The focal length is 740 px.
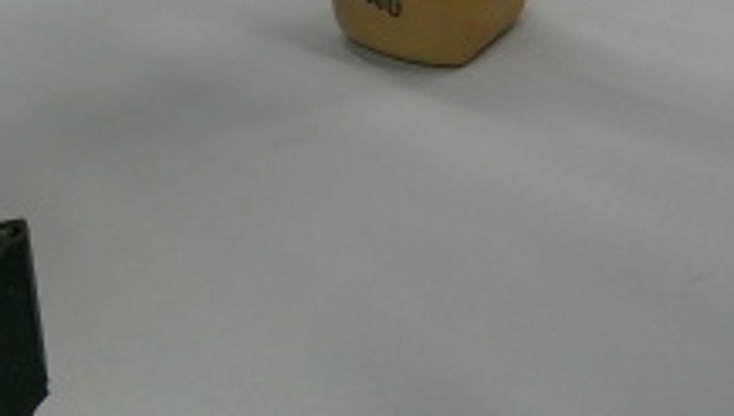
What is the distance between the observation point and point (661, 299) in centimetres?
20.5

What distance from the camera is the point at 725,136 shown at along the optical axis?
0.249m

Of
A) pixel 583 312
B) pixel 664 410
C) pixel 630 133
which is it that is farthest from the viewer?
pixel 630 133

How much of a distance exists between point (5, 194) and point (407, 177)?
0.535ft

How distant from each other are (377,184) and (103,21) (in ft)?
0.732

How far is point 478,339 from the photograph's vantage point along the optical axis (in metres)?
0.203

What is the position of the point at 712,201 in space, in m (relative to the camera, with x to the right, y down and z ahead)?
(0.105, -0.002, 0.229)

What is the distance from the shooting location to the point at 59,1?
1.401ft

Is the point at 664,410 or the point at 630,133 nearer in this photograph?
the point at 664,410

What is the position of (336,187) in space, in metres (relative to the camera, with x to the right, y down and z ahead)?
(-0.011, -0.007, 0.261)

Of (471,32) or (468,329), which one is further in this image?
(471,32)

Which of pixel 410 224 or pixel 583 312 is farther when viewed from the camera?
pixel 410 224

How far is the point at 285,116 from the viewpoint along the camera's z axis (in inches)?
11.78

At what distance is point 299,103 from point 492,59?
82mm

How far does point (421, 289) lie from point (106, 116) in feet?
0.584

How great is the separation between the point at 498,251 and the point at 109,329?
0.402 ft

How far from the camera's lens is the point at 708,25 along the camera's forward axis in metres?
0.302

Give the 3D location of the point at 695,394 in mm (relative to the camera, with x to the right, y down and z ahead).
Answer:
(79, 45, 182)

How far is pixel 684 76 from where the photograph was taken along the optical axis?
0.278 m

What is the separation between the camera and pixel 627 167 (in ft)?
0.805

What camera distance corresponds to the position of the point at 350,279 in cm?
22.7

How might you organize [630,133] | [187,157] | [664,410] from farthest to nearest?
[187,157] > [630,133] > [664,410]

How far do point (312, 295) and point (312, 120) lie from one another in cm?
9.4
